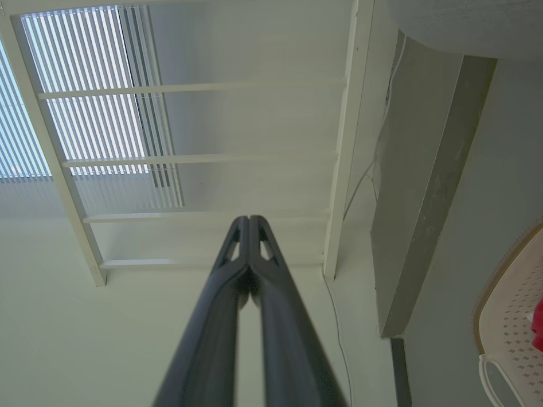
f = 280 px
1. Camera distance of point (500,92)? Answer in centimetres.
59.4 cm
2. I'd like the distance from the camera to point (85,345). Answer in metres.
0.939 m
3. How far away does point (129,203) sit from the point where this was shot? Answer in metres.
1.083 m
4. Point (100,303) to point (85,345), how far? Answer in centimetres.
15.3 cm
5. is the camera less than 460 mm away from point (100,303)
no
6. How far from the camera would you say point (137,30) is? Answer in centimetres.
73.2 cm
